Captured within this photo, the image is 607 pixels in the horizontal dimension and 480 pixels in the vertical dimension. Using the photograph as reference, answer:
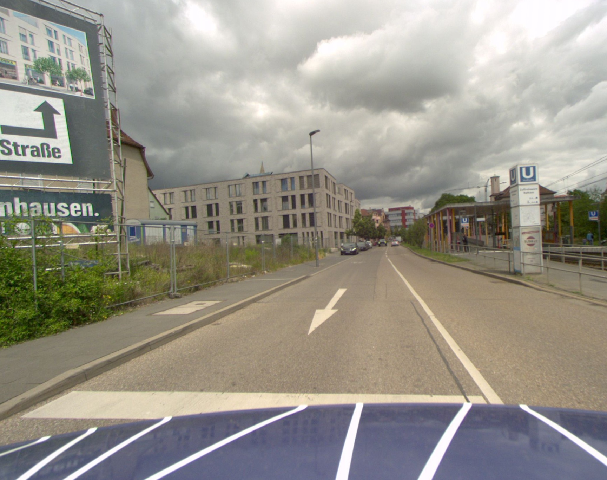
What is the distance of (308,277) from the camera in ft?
49.7

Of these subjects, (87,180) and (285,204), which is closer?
(87,180)

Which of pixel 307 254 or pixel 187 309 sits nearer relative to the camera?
pixel 187 309

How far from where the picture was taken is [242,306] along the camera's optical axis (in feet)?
27.3

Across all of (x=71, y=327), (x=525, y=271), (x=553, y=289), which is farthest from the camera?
(x=525, y=271)

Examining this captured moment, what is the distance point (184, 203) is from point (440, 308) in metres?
69.1

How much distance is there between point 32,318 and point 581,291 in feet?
41.3

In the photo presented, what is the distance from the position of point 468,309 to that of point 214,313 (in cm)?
591

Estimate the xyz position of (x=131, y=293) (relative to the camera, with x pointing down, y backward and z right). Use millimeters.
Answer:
(1339, -8850, -4157)

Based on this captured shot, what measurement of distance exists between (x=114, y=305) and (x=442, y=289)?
8.99 meters

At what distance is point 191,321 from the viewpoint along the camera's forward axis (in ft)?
23.2

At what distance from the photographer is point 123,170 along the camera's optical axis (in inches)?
394

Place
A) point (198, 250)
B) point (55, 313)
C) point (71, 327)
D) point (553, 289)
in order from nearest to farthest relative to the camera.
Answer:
point (55, 313) < point (71, 327) < point (553, 289) < point (198, 250)

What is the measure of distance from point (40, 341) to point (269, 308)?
416 cm

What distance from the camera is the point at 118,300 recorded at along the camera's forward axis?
7.93 meters

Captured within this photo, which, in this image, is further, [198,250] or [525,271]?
[198,250]

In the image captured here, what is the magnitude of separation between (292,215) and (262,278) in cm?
4465

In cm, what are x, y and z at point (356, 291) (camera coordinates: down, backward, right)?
(169, -1038, 178)

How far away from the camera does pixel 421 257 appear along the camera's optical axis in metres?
27.7

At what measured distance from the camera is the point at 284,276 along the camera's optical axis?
15.9 meters

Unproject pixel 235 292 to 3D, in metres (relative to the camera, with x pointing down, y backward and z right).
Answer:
(1.70, -10.91, -2.09)

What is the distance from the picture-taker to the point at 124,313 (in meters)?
8.36

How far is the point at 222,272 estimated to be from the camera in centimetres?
1331
